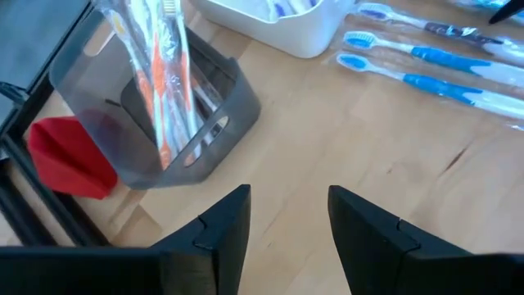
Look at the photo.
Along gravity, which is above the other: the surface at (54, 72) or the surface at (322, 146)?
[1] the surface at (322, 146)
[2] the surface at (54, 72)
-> 2
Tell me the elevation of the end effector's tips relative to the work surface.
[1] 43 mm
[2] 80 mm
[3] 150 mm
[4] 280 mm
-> 3
